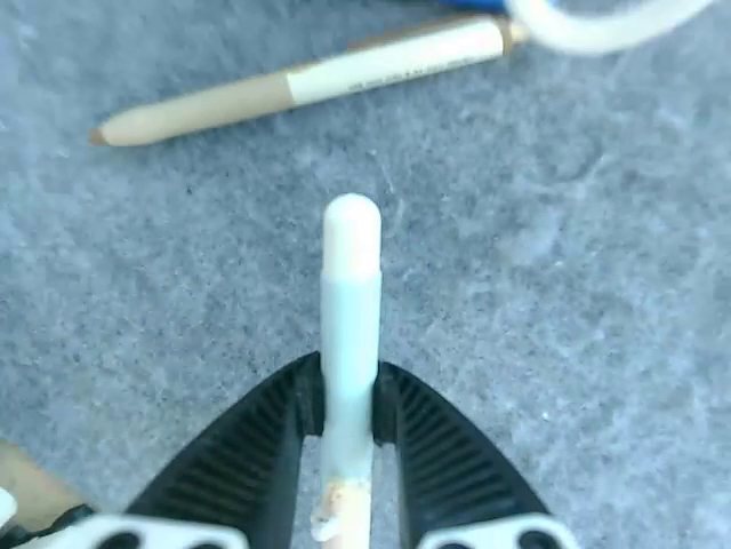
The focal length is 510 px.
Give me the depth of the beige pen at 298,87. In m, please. Depth: 0.155 m.
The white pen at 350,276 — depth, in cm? Roughly 11.1 cm.
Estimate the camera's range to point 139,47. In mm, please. 166 mm or so.
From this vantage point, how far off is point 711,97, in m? 0.157 m, roughly.
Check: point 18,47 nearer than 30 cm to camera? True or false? True.
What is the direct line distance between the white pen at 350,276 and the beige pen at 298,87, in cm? Somewhere around 7.4 cm.
